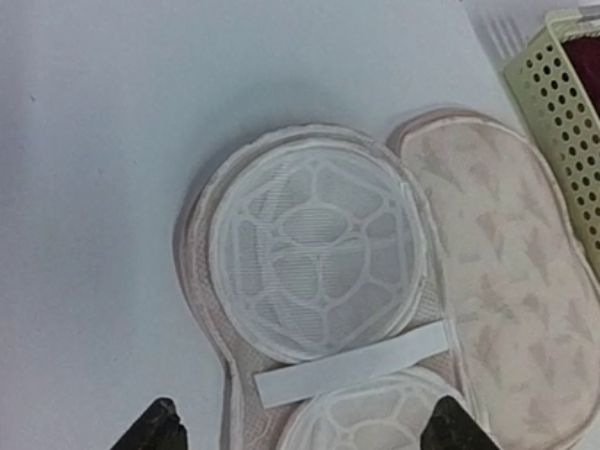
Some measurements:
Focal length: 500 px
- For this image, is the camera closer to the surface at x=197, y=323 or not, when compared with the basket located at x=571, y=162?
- yes
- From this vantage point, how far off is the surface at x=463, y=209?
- 0.390 m
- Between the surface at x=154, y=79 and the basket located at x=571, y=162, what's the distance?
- 0.358 m
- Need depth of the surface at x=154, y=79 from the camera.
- 0.343 m
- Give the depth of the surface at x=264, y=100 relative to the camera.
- 0.364 m
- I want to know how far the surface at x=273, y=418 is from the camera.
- 0.303 m
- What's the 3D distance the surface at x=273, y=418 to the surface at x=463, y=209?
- 0.219 m
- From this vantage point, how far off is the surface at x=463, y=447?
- 0.076 m
